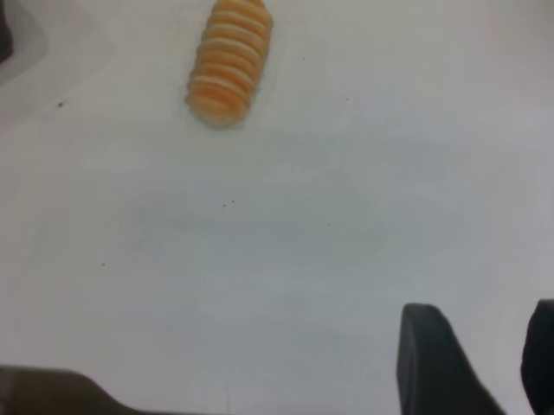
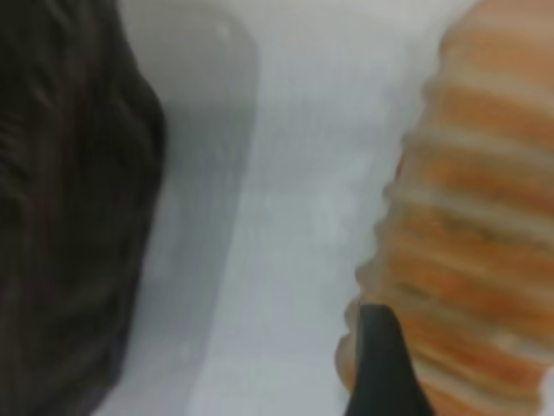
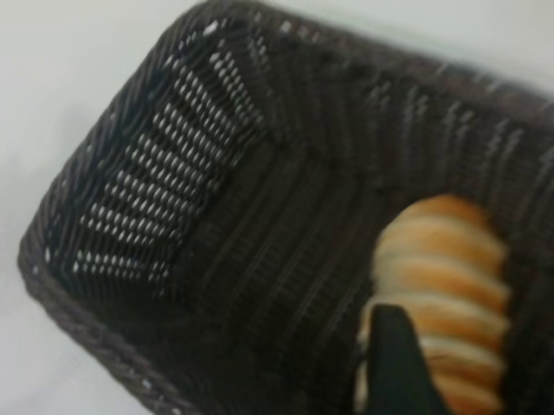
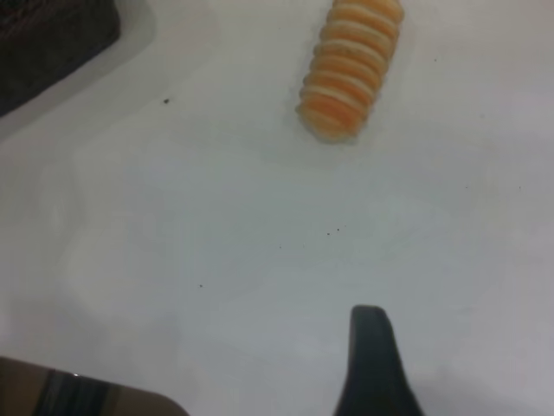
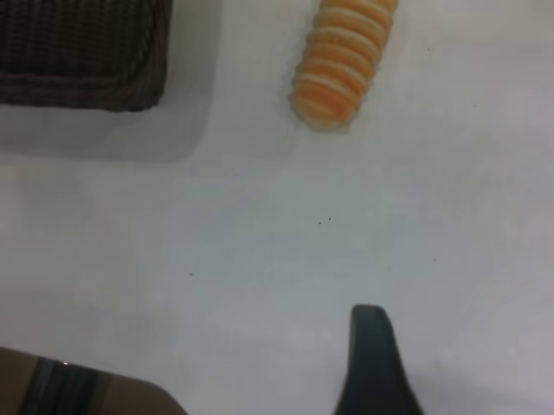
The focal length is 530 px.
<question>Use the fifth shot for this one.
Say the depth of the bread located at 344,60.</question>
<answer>42.1 centimeters</answer>
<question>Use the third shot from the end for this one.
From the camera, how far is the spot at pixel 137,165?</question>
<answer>32.7 centimeters</answer>
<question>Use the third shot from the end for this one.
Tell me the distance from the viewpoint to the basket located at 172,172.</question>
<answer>35.1 centimeters</answer>
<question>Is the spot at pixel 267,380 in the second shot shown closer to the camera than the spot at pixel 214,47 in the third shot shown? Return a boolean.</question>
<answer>true</answer>
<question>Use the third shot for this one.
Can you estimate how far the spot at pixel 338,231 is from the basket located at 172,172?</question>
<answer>11.7 centimeters</answer>
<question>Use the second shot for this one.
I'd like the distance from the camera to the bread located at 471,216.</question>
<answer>14.7 centimeters</answer>
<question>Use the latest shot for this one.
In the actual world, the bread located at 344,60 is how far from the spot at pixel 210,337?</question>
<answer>24.4 centimeters</answer>
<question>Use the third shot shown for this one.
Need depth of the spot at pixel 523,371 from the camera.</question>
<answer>28.1 centimeters</answer>
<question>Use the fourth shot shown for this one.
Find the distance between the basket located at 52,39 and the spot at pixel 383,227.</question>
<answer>31.9 centimeters</answer>
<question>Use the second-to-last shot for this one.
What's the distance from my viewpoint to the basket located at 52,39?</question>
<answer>45.0 centimeters</answer>
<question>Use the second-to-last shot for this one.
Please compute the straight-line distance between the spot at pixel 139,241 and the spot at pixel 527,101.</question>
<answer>34.8 centimeters</answer>
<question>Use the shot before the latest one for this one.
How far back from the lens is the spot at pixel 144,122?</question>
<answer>47.9 centimeters</answer>
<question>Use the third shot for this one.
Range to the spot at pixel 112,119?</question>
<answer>30.6 centimeters</answer>
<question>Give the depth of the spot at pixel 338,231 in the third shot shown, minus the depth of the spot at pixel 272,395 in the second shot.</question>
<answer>14.0 centimeters</answer>
